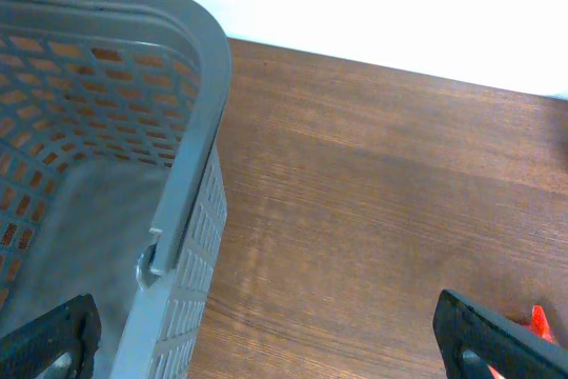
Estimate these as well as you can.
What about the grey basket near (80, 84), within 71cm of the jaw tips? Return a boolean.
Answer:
true
